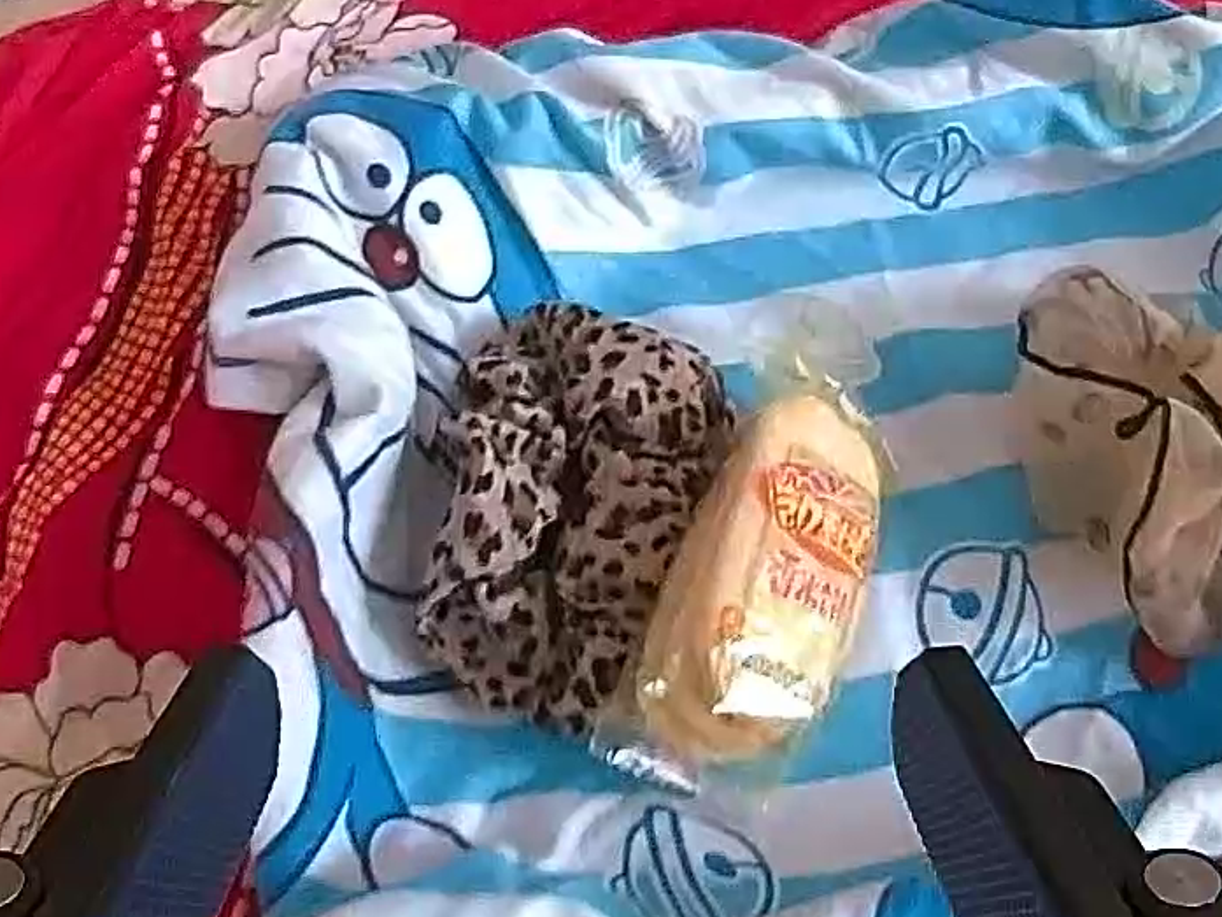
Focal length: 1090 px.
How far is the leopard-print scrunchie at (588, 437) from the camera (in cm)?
26.0
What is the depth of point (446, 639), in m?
0.242
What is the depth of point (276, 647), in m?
0.207
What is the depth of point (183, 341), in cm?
29.8
